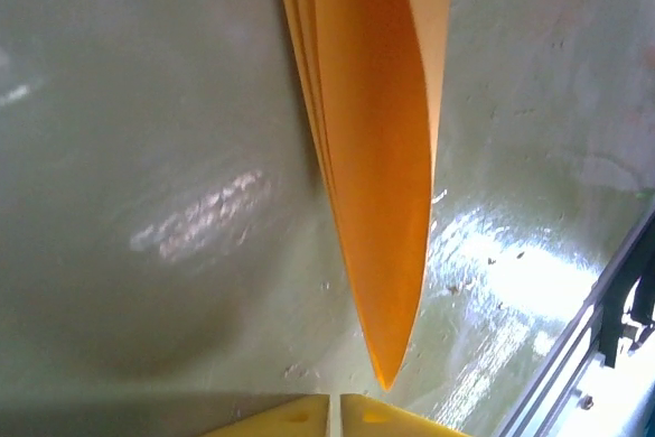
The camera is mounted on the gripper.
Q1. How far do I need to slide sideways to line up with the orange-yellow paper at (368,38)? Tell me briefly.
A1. 5 mm to the right or so.

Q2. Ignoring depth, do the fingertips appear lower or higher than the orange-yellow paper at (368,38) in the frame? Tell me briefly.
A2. The fingertips are lower in the frame.

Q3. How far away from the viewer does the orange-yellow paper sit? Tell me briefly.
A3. About 64 mm.

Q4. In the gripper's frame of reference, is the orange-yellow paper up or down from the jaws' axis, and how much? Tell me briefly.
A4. 68 mm up relative to the gripper axis.

